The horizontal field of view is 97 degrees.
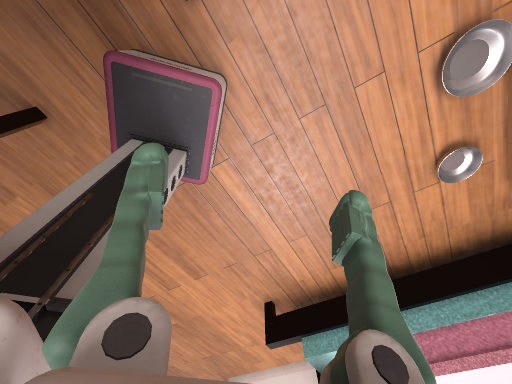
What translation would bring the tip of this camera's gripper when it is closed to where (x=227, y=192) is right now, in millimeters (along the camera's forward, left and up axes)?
(1132, 160, -5)

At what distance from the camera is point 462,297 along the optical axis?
1.262 meters

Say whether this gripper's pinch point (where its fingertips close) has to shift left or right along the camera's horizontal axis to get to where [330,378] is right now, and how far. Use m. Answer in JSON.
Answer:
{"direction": "right", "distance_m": 0.022}

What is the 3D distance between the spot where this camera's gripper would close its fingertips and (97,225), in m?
0.484

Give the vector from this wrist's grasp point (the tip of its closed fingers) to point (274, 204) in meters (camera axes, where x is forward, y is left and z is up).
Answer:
(1.177, -0.108, -0.075)

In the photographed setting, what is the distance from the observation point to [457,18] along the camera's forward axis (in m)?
0.845

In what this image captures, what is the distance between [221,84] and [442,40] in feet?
2.892

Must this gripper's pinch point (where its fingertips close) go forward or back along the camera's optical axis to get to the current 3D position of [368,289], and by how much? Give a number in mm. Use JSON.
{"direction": "back", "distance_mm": 54}

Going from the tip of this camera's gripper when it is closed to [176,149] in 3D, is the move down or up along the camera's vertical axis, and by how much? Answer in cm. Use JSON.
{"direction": "up", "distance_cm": 15.8}

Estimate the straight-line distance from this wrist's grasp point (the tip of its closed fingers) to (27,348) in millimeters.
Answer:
256

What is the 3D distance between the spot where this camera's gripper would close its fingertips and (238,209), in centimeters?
120.6

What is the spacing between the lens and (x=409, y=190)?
125.9 centimetres

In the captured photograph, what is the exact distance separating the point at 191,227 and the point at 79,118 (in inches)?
31.05

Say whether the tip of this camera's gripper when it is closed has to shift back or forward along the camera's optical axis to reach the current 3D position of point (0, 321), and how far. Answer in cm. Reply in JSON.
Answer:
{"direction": "forward", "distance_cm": 5.0}

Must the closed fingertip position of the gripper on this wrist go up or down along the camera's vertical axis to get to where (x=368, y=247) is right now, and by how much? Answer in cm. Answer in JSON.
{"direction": "down", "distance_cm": 2.7}

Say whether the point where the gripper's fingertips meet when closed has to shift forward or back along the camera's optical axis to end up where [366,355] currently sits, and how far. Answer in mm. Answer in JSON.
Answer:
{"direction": "back", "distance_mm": 78}

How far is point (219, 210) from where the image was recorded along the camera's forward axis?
1.337m

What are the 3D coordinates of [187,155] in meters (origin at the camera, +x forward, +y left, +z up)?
(0.879, 0.267, 0.142)

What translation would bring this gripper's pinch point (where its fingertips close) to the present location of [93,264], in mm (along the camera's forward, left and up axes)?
(271, 293, -133)

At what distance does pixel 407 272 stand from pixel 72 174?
223.5 cm
